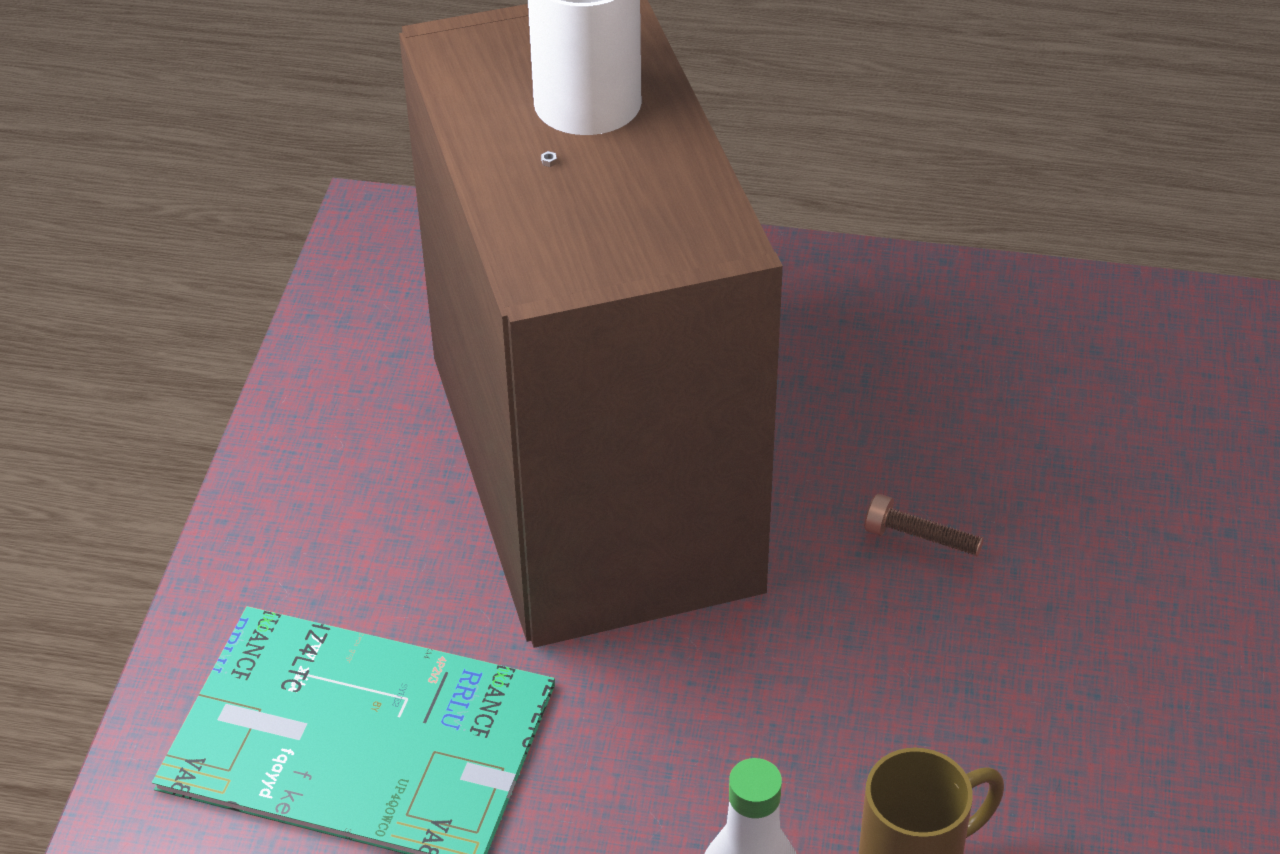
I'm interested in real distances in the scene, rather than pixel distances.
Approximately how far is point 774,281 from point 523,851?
1.394ft

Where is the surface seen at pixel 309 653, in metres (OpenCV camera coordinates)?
(-0.241, 0.165, 1.616)

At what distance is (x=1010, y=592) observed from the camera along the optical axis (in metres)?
1.66

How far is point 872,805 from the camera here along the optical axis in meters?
1.41

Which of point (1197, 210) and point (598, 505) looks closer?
point (598, 505)

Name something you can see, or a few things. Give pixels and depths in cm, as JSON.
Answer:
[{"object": "book", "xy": [357, 736], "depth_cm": 156.4}, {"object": "mug", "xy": [923, 804], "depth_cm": 148.0}]

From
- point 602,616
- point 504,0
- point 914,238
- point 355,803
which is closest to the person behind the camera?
point 355,803

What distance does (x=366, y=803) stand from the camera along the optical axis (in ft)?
5.00

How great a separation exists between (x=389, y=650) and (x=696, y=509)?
25.1 cm

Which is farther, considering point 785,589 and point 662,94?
point 785,589

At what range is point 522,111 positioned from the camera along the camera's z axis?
1.54 meters

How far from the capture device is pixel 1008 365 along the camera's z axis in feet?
6.00

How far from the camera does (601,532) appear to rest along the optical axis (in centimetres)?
155.9

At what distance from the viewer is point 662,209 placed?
4.808 ft

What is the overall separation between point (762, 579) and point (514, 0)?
77.88 inches

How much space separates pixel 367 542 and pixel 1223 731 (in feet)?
2.13

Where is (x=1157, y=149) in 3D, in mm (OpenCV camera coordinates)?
(743, -399, 3177)

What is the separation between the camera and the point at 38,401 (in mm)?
2846
